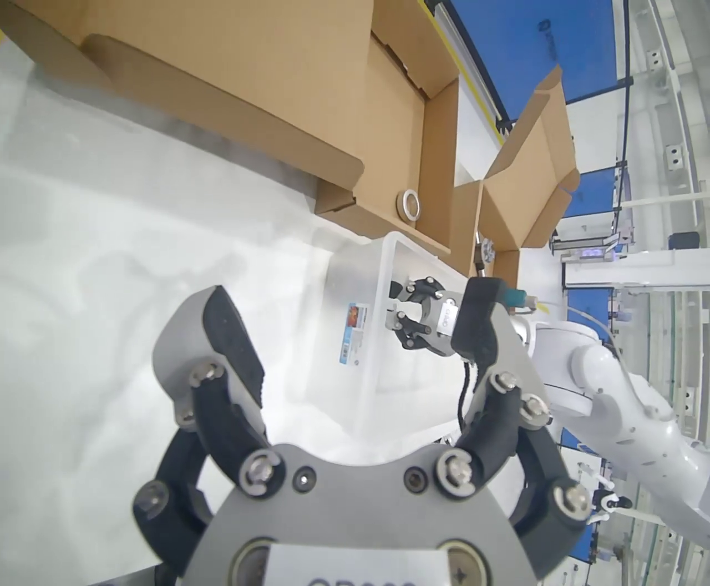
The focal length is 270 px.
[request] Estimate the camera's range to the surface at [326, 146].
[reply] 184 mm.
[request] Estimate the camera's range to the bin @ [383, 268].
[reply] 260 mm.
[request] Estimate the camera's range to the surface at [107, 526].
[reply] 173 mm.
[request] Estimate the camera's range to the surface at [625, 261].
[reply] 4284 mm.
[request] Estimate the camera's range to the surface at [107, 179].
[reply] 175 mm.
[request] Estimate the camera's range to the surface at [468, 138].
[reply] 2178 mm.
